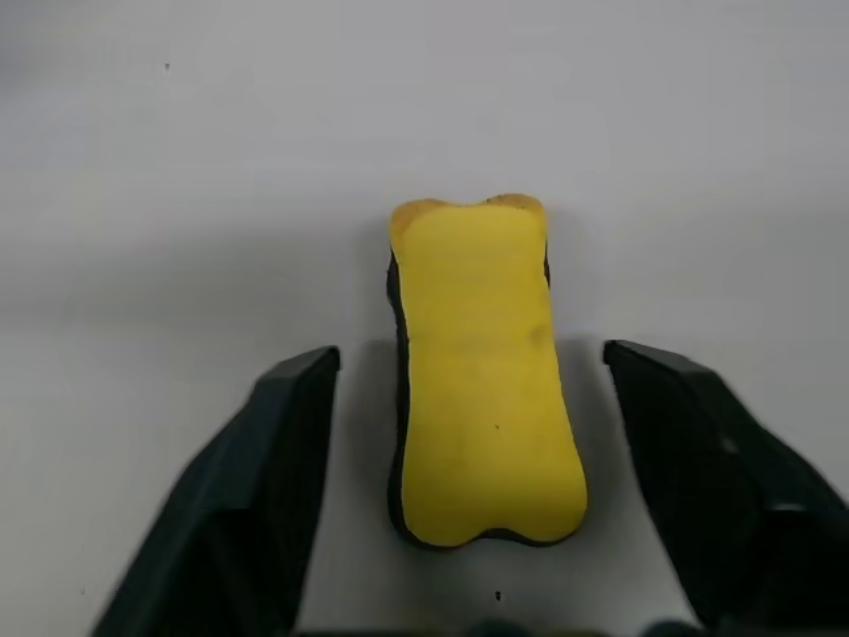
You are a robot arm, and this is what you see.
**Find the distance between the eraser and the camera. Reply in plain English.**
From the lens, the eraser is about 9.9 centimetres away.

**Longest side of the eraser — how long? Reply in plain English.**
The true length of the eraser, not its pixel size, is 6.7 centimetres.

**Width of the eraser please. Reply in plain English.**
The breadth of the eraser is about 3.1 centimetres.

